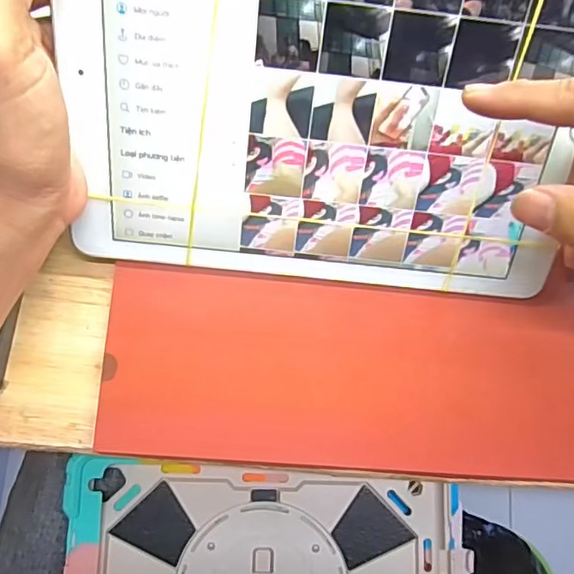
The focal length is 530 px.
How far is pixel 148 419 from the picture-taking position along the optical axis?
25.6 centimetres

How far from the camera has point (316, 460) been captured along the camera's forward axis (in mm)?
257

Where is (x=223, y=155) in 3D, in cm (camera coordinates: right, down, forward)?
(-2.9, -5.9, 24.4)

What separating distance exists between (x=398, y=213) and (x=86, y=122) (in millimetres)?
149

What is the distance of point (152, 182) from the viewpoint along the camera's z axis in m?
0.251

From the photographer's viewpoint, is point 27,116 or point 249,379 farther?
point 249,379

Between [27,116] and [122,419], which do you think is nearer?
[27,116]

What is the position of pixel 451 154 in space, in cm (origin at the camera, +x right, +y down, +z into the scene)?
(7.5, -6.0, 24.7)

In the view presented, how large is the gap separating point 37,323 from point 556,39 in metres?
0.270

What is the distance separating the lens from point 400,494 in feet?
1.185

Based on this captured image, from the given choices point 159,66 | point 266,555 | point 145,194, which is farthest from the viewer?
point 266,555

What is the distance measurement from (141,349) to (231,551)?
0.172 m

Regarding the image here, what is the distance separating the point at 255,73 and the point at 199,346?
0.424ft

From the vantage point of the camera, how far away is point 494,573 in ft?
2.645

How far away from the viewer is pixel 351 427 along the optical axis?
0.260 meters

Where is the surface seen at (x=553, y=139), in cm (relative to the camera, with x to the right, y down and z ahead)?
(11.9, -6.5, 24.4)

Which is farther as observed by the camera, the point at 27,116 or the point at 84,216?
the point at 84,216

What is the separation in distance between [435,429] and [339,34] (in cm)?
18.6

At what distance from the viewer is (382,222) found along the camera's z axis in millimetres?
261

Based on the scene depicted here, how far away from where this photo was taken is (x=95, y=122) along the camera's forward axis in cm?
23.7

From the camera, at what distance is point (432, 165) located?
24.9 centimetres

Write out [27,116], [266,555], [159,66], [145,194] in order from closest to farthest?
[27,116], [159,66], [145,194], [266,555]

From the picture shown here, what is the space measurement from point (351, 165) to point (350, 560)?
0.852ft
